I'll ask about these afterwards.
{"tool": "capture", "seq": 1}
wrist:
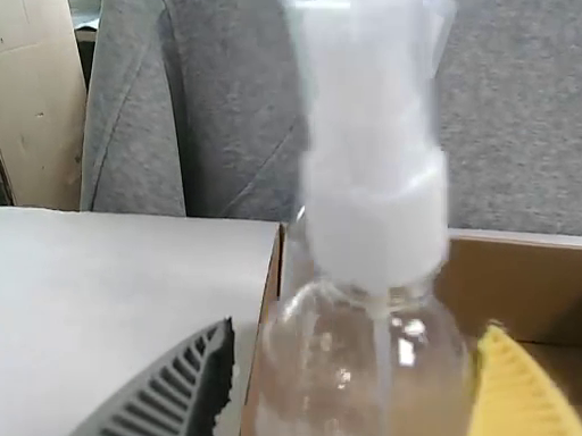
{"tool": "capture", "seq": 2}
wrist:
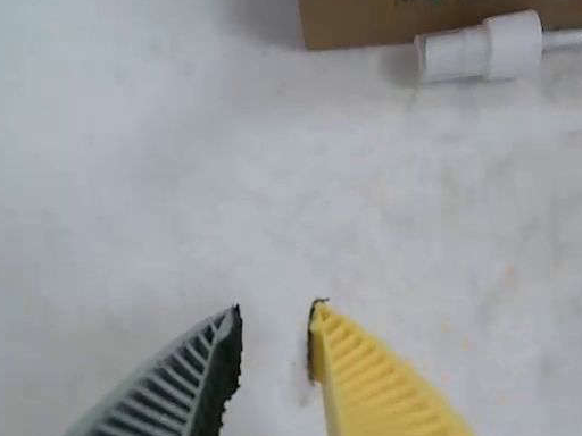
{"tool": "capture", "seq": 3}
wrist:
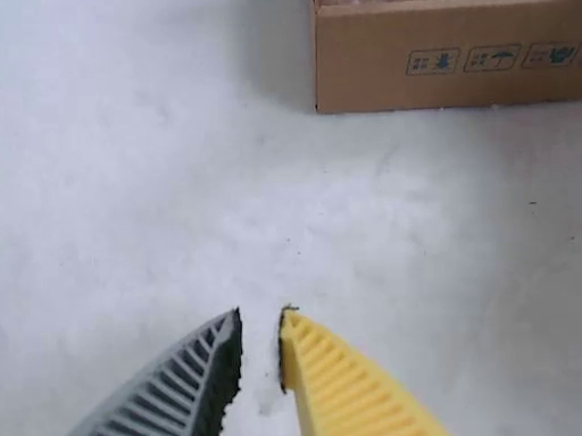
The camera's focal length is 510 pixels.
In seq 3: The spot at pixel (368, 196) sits 206 mm from the camera.
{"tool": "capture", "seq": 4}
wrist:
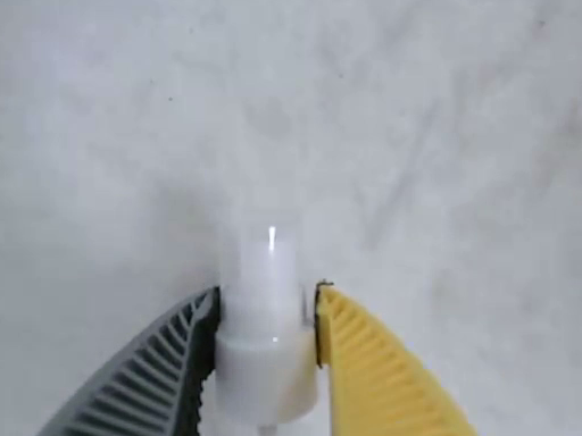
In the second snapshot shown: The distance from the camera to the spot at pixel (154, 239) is 196 mm.
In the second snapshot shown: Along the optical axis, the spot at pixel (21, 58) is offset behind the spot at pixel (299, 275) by 51 mm.
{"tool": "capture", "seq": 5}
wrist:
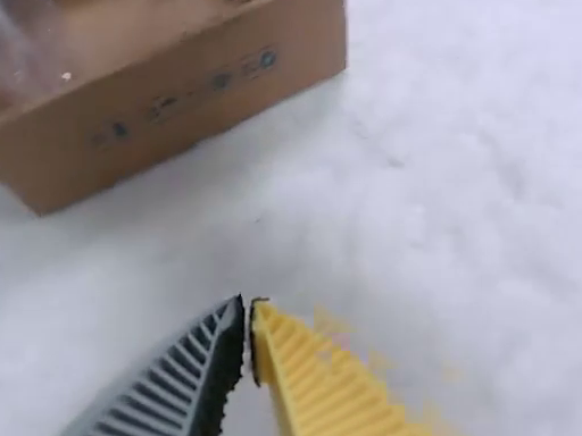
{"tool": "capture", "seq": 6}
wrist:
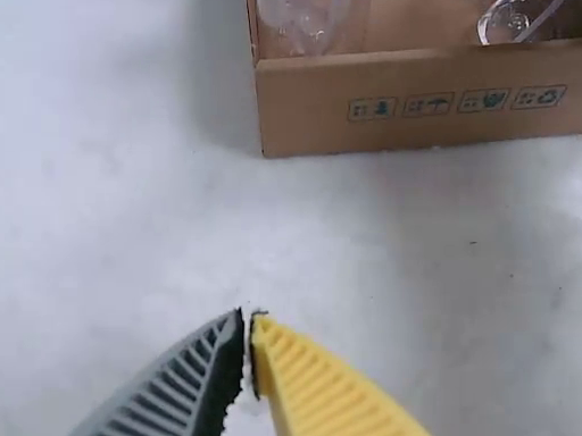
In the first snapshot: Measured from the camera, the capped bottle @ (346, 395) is 91 mm away.
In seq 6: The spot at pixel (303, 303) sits 194 mm from the camera.
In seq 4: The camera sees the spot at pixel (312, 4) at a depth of 147 mm.
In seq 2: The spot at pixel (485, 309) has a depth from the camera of 175 mm.
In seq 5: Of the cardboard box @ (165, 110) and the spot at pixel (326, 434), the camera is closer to the spot at pixel (326, 434).
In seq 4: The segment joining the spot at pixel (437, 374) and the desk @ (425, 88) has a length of 81 mm.
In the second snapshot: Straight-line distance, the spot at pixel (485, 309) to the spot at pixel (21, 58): 225 mm.
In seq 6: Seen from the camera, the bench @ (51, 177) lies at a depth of 225 mm.
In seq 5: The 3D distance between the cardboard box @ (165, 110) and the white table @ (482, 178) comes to 128 mm.
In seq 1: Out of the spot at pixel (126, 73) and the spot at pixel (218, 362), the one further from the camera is the spot at pixel (126, 73).
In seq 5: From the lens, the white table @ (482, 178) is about 205 mm away.
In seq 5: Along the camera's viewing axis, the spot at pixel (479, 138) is 216 mm out.
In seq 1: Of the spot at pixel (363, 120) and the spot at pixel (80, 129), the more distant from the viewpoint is the spot at pixel (80, 129).
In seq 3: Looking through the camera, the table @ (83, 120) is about 232 mm away.
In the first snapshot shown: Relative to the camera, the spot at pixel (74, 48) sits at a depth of 1306 mm.
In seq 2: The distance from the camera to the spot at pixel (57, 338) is 186 mm.
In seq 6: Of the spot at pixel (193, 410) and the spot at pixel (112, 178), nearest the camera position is the spot at pixel (193, 410).
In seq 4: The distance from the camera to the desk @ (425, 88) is 147 mm.
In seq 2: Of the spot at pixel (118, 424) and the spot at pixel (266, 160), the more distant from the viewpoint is the spot at pixel (266, 160).
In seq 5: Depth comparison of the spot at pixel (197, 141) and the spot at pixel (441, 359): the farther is the spot at pixel (197, 141).
